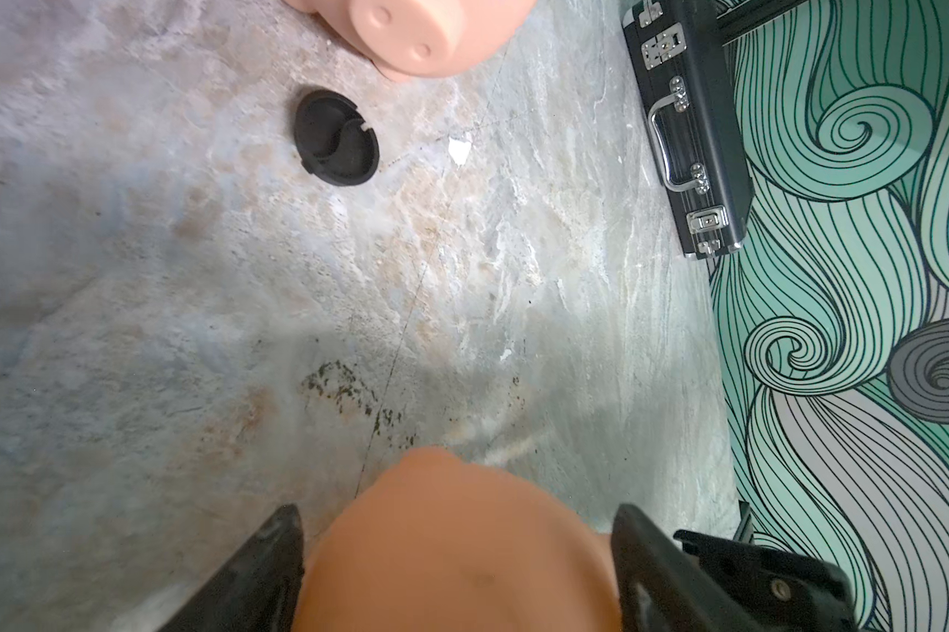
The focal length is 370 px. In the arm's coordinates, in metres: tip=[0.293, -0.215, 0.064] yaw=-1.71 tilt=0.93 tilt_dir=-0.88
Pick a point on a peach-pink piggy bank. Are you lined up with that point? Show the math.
Peach-pink piggy bank: at (428, 22)
Spot straight below the gripper: (344, 473)
Offset right in the picture ≈ -0.005 m (measured parallel to the ground, though from here the point appears right of the landing spot)
Offset up in the picture ≈ 0.138 m
Picture right, in the arm's axes = (cos(yaw), sin(yaw)) = (cos(-1.71), sin(-1.71)) = (-0.139, -0.990)
Picture up, in the arm's axes = (-sin(yaw), cos(yaw)) = (0.990, -0.139)
Move = offset right · picture right + offset up · picture up = -0.005 · (-0.139, -0.990) + 0.138 · (0.990, -0.139) = (0.137, -0.014) m
New position = tip + move = (0.293, -0.215) + (0.137, -0.014) = (0.430, -0.229) m
Distance to move = √(0.137² + (-0.014)²) = 0.138 m
Lined up (within 0.02 m)? 0.138 ≥ 0.02, so no
